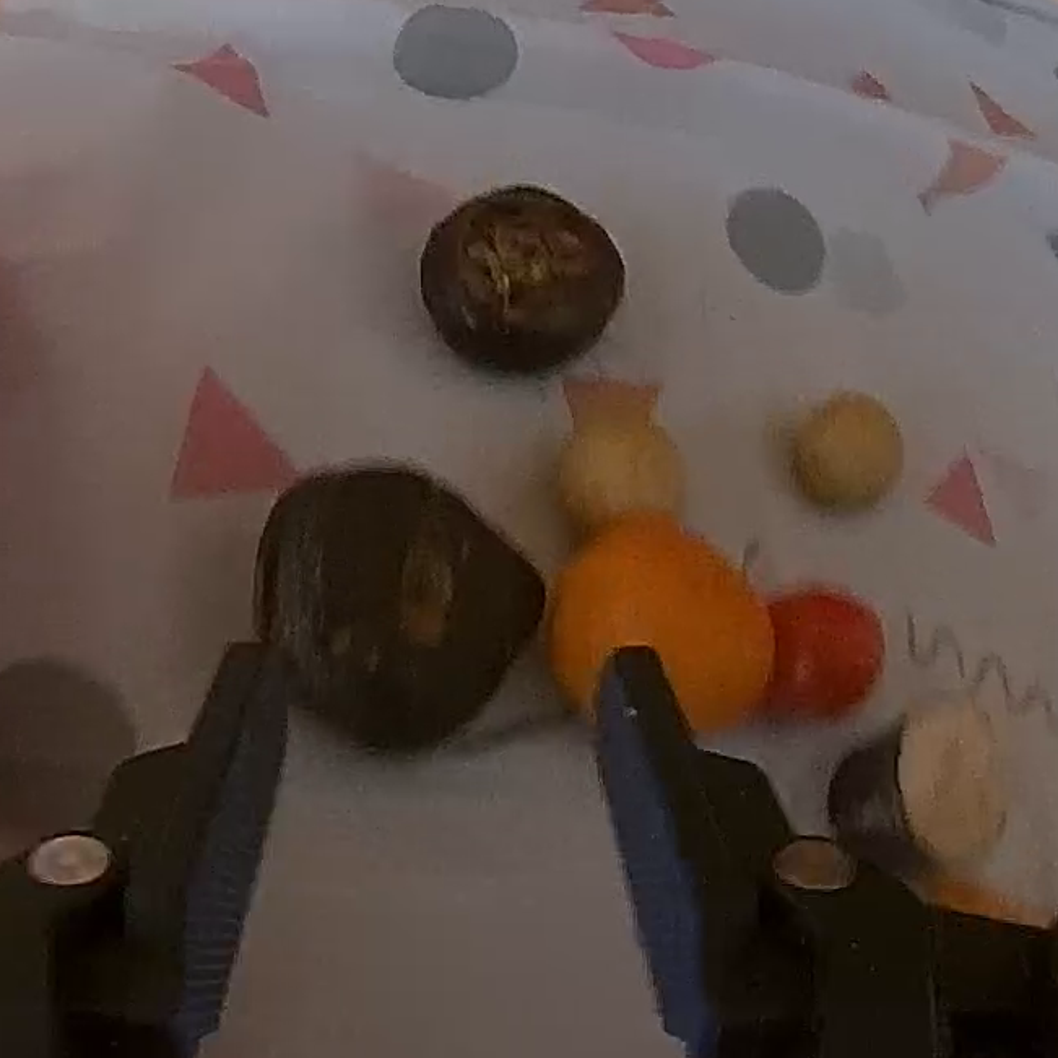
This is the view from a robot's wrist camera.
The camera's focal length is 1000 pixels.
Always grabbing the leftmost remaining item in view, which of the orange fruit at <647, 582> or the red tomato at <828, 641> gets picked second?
The red tomato
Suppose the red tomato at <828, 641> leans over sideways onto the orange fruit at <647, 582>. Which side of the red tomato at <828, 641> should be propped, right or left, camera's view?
Left
